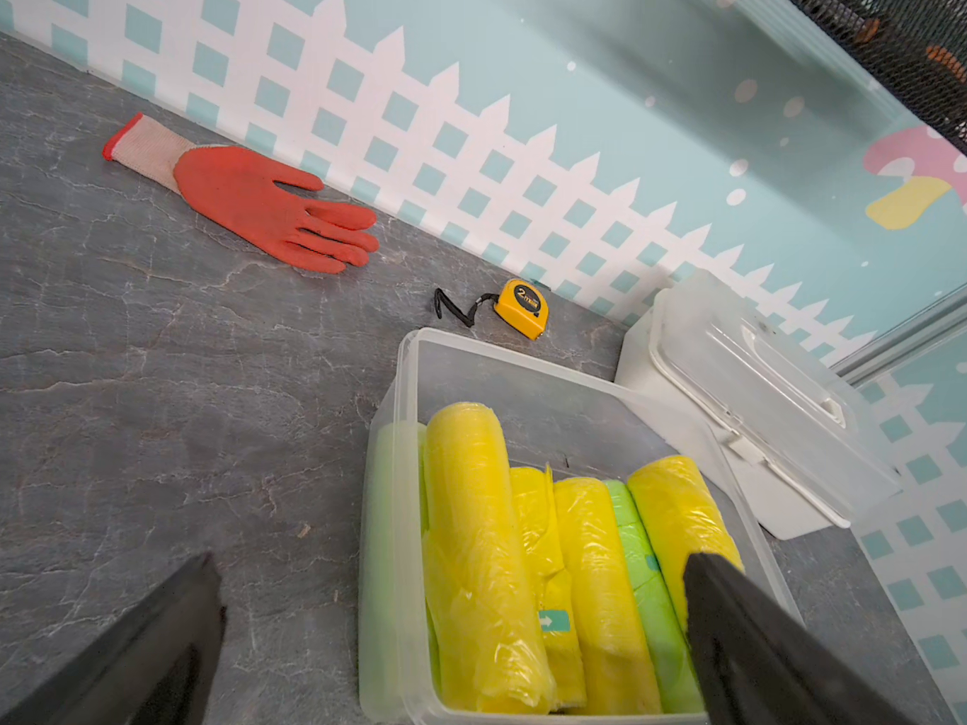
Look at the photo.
fingertip distance (the yellow tape measure seen at (x=519, y=299)) (m): 0.430
gripper tip distance to the thin yellow roll seen at (x=537, y=524) (m): 0.238
